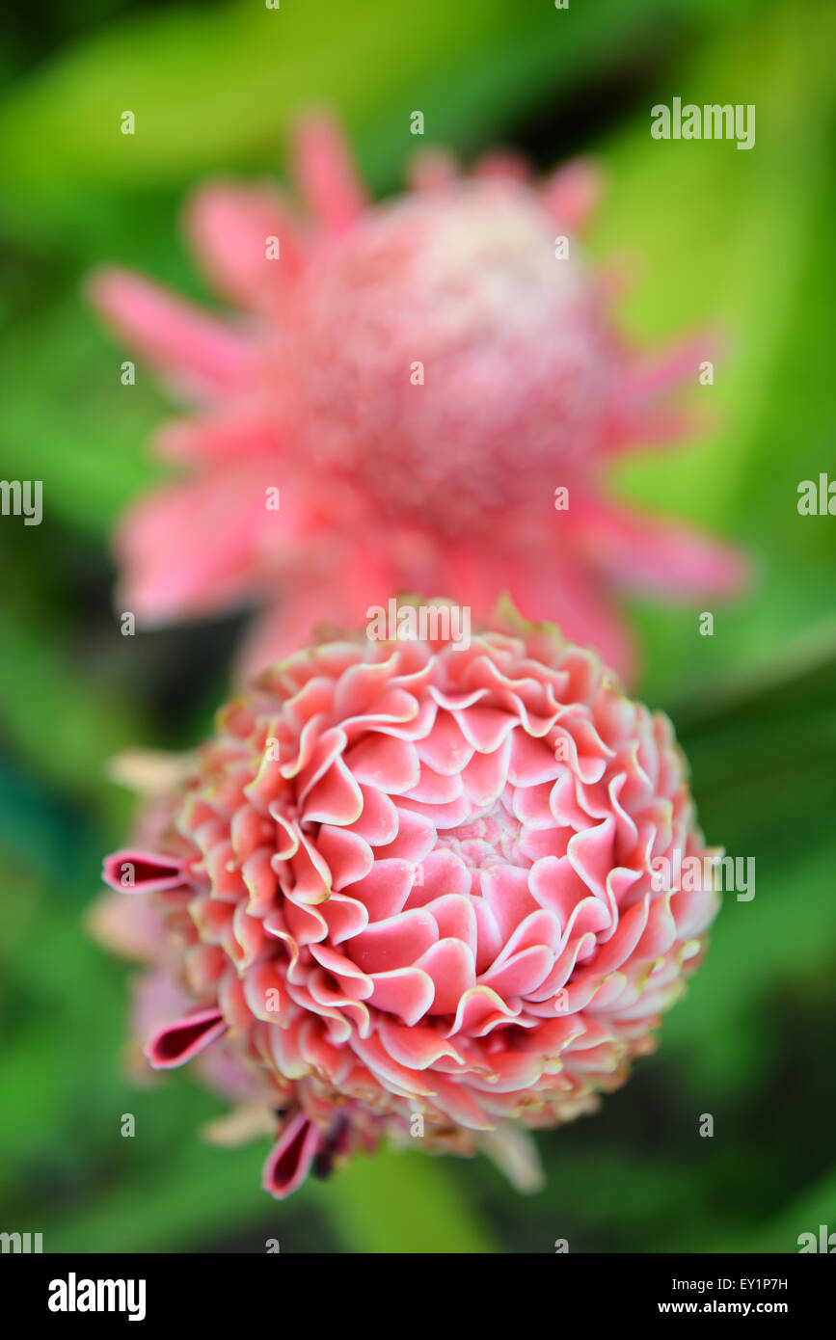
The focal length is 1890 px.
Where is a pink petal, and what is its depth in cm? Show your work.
Pixel: (173, 335)
Endpoints: (92, 279), (244, 384)
Span in pixels = √((244 - 92)² + (384 - 279)²) = 185 px
True span ≈ 4.0 cm
Distance from the camera = focal length · true span / span in pixels = 1890 · 4.0 / 185 = 40.9 cm
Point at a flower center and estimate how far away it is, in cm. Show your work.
Pixel: (487, 839)
Endpoints: (437, 844), (519, 837)
Span in pixels = √((519 - 437)² + (844 - 837)²) = 82 px
True span ≈ 1.2 cm
Distance from the camera = focal length · true span / span in pixels = 1890 · 1.2 / 82 = 27.7 cm
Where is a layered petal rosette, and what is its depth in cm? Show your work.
Pixel: (402, 408)
Endpoints: (107, 322), (681, 435)
Span in pixels = √((681 - 107)² + (435 - 322)²) = 585 px
True span ≈ 11.9 cm
Distance from the camera = focal length · true span / span in pixels = 1890 · 11.9 / 585 = 38.4 cm
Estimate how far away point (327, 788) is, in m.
0.27
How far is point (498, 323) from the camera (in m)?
0.36
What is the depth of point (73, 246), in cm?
49.3
